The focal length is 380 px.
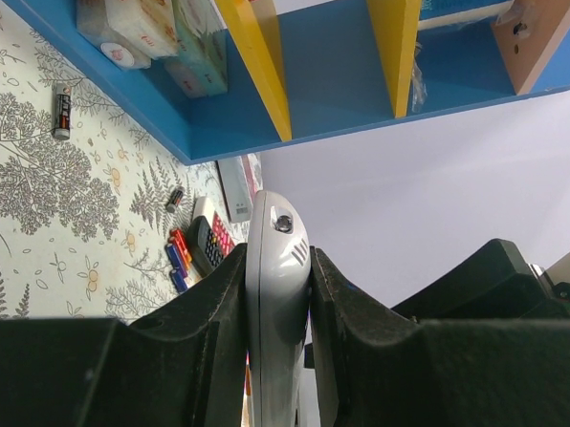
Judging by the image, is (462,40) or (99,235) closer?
(99,235)

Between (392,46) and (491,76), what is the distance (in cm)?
13.5

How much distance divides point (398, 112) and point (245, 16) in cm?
20.1

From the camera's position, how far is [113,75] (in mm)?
330

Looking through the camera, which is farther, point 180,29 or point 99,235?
point 180,29

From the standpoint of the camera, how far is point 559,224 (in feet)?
2.552

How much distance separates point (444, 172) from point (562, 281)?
75.9 centimetres

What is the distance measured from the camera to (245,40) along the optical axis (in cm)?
29.5

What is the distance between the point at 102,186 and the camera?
0.311 meters

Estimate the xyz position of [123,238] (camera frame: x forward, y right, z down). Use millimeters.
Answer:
(328, -142, 22)

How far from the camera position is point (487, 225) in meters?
0.809

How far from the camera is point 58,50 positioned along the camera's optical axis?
0.284 m

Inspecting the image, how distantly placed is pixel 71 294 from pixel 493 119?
3.010ft

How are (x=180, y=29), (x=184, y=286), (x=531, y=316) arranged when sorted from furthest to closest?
1. (x=184, y=286)
2. (x=180, y=29)
3. (x=531, y=316)

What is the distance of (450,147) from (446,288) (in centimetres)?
78.1

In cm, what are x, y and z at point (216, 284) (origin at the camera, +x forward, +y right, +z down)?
(10.2, -1.9, 1.9)

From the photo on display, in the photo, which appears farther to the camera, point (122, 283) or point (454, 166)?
point (454, 166)

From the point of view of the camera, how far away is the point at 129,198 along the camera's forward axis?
13.71 inches

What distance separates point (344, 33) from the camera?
47.5cm

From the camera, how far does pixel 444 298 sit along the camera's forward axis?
175 mm

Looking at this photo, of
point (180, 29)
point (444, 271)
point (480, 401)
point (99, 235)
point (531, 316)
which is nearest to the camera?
point (480, 401)

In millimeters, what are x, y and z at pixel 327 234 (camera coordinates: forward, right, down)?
(883, 100, 49)

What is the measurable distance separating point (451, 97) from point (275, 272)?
390 millimetres
